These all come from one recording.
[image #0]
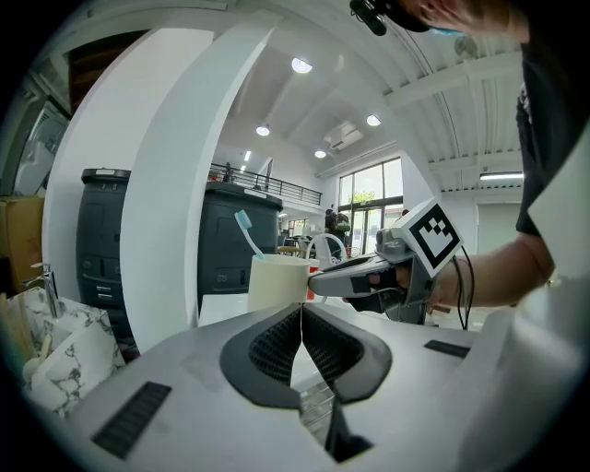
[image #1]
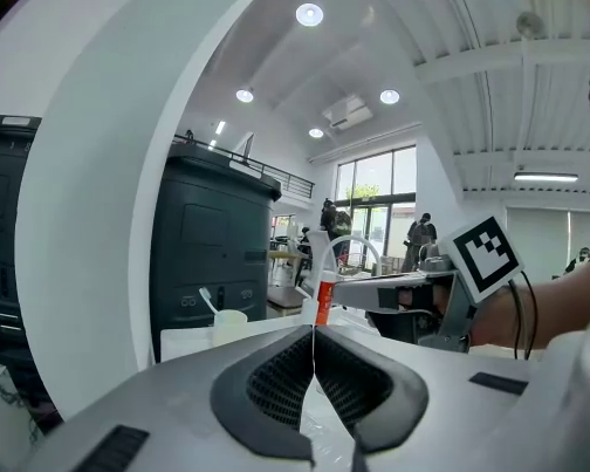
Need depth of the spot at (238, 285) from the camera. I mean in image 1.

~0.66 metres

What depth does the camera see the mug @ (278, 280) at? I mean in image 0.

~0.16 metres

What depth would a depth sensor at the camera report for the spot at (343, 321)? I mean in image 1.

~0.68 metres

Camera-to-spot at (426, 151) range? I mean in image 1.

~3.83 metres

